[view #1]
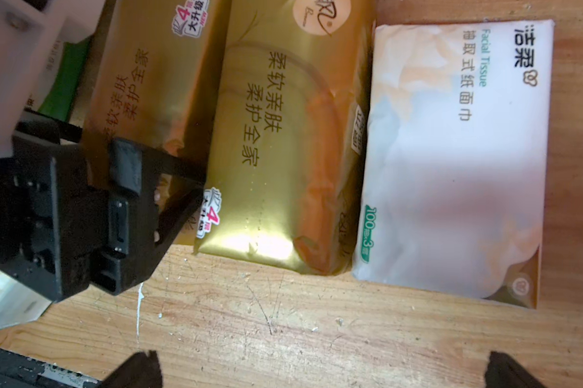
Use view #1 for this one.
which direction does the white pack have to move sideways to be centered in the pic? left
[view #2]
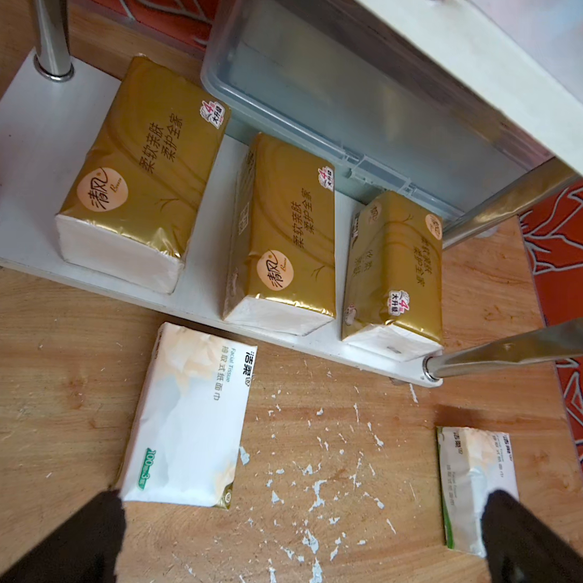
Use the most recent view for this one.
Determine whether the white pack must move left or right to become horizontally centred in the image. right
